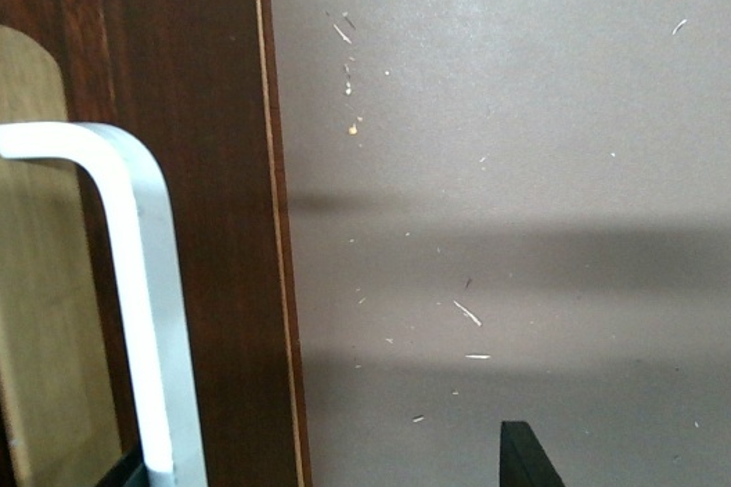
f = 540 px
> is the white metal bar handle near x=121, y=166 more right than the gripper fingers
No
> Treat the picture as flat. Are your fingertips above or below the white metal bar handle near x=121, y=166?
Below
